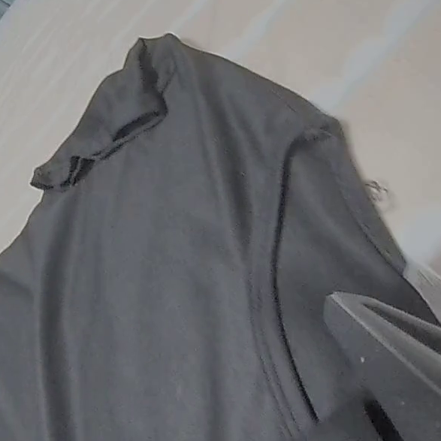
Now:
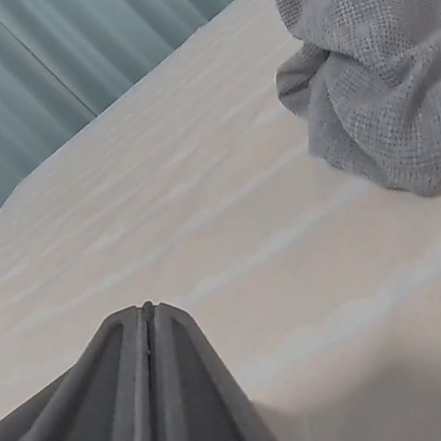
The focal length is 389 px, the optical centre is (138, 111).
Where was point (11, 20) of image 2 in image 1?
out of view
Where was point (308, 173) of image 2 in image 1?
out of view
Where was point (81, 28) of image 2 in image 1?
out of view
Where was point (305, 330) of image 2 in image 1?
[174, 22]
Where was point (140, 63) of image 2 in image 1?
out of view
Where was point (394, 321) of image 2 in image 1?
out of view
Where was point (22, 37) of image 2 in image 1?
out of view
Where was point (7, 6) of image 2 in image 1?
out of view
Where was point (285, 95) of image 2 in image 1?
out of view
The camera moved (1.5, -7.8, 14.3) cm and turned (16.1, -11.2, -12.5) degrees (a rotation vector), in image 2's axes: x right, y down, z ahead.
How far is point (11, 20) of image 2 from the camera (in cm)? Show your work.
In image 1: out of view, so can't triangulate
Depth by eye ≈ 153.7 cm
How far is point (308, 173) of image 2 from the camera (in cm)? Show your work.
In image 1: out of view, so can't triangulate
Depth by eye ≈ 26.1 cm
